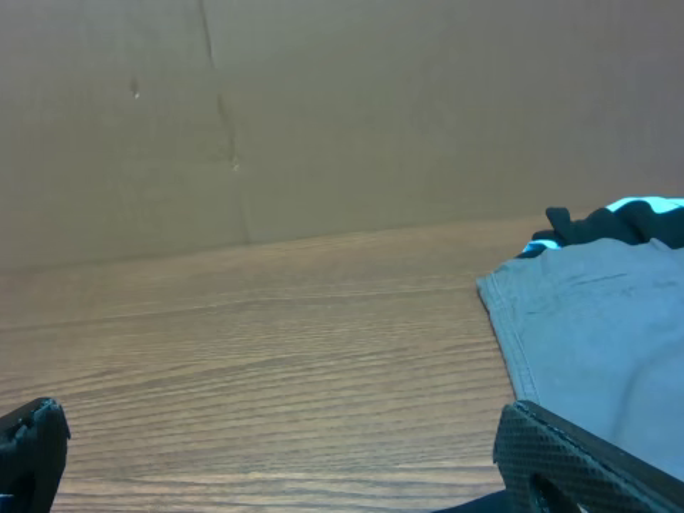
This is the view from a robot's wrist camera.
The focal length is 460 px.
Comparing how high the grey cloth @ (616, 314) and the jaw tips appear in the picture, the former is higher.
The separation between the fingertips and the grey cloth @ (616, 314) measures 38 cm.
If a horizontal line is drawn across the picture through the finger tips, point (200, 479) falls below it.
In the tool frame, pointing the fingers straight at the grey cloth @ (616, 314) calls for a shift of 27 cm to the right and 12 cm down.
